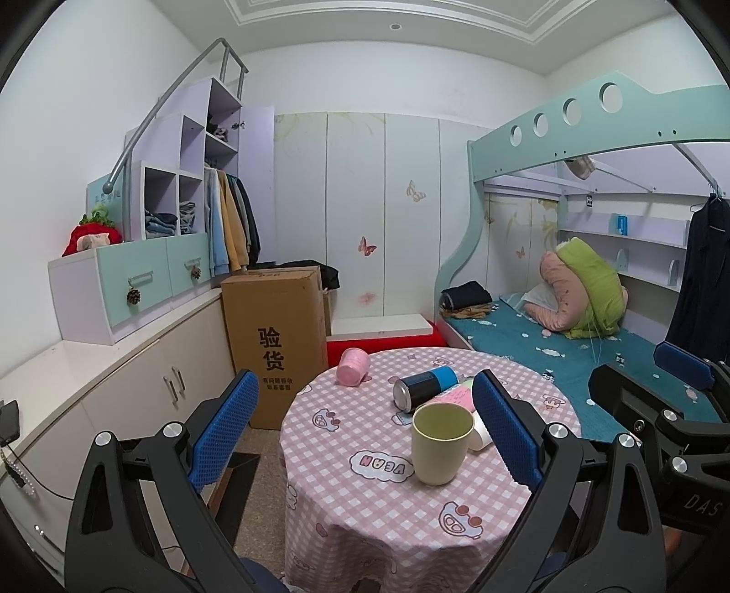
how far away is the point at (133, 334) from the camera in this shot
A. 196.6 cm B. 37.7 cm C. 65.4 cm D. 113.4 cm
C
How far is the point at (402, 85) from me, looking through this camera?
A. 161.2 cm B. 78.1 cm
A
Distance of the point at (349, 195) from the lens?
A. 176.2 cm B. 505.8 cm C. 298.5 cm D. 104.0 cm
A
In this picture, how far from the camera is the point at (549, 369)?
A. 102.3 cm B. 213.1 cm
A
Seen from the camera, which is farther off, the point at (475, 181) or the point at (562, 352)?
A. the point at (475, 181) B. the point at (562, 352)
A
Tell me the distance between the camera and the point at (549, 108).
A. 166.2 cm B. 82.6 cm
B
Give the 3D distance separating the point at (402, 85) and the point at (562, 352).
A. 437.6 cm B. 91.9 cm C. 200.5 cm
C
Please give distance of the point at (133, 334) from the point at (549, 108).
A. 181.1 cm B. 298.1 cm
A
